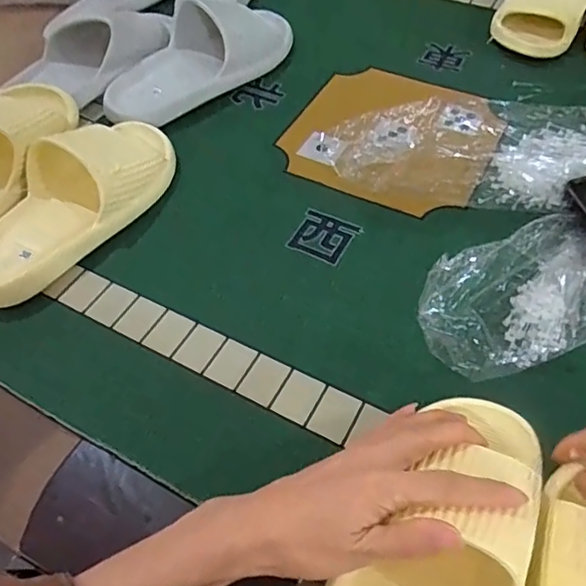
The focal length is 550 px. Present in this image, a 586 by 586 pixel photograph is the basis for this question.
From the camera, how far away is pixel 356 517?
0.294m

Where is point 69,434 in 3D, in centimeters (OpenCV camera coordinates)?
(-16.6, 10.5, 40.3)

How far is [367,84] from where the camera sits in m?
0.668

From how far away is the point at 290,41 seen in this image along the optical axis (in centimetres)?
71.3

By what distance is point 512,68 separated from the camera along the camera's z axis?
2.241 ft

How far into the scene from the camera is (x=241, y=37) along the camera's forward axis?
0.656 metres

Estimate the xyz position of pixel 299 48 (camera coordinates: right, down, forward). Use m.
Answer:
(0.008, -0.320, 0.724)

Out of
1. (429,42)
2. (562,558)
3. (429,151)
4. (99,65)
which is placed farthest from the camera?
(429,42)

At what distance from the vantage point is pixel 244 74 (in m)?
0.669

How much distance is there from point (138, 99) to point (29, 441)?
411mm

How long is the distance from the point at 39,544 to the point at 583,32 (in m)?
0.827

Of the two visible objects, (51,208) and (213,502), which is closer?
(213,502)

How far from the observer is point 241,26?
66.4 centimetres

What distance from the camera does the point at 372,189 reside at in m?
0.511

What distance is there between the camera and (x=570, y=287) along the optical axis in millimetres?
440

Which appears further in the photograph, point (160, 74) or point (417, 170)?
point (160, 74)

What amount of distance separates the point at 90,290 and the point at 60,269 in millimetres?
38

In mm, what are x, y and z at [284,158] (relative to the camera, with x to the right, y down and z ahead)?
(-9, -143, 587)

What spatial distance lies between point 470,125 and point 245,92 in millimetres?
273

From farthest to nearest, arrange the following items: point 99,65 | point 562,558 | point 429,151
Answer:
point 99,65, point 429,151, point 562,558

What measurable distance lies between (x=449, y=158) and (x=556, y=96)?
255 mm

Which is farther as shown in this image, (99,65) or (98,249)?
(99,65)

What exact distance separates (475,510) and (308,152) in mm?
412
